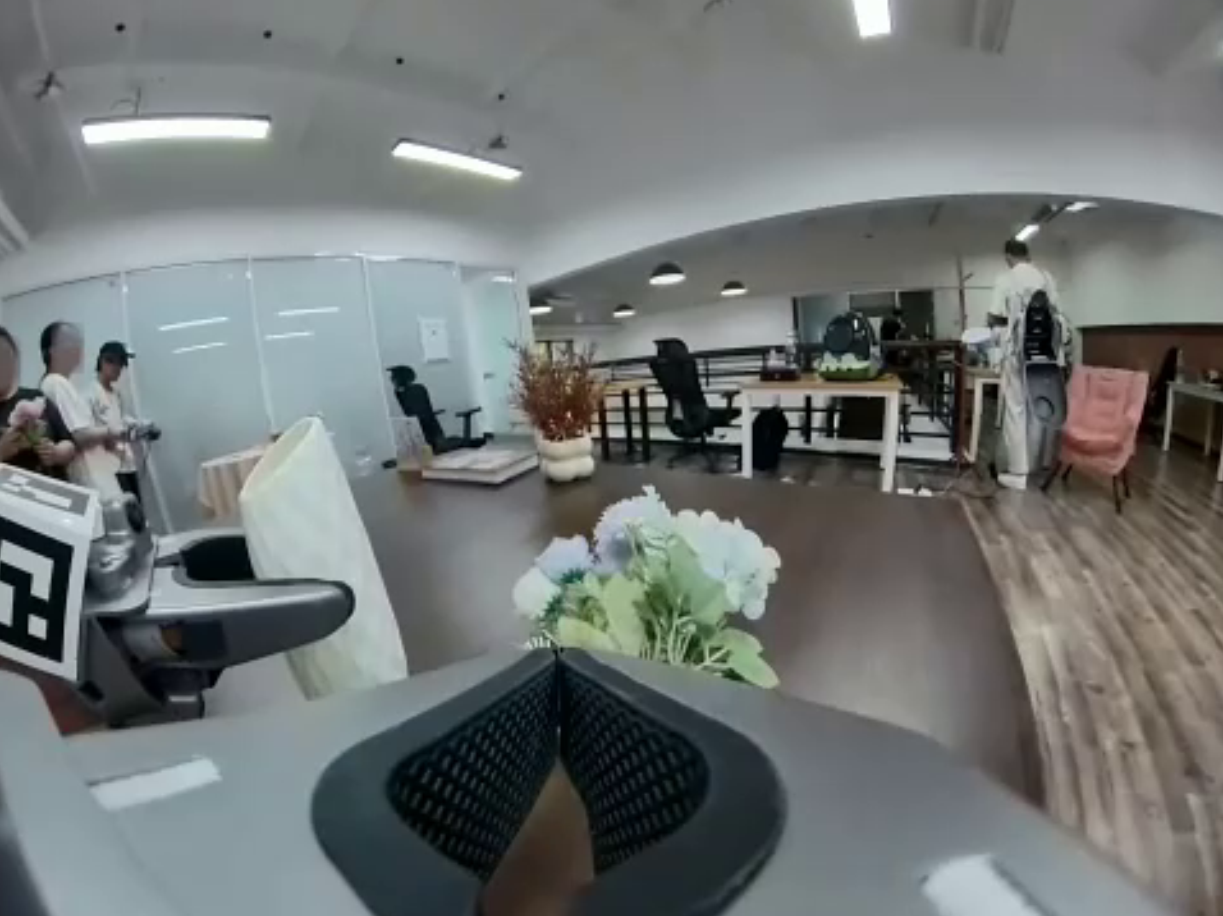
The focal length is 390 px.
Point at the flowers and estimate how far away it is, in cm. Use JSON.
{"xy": [661, 574], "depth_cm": 21.6}
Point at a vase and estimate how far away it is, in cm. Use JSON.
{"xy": [328, 556], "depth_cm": 17.7}
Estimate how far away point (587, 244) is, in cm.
397.2
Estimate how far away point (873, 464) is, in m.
2.51
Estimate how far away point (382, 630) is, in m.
0.20
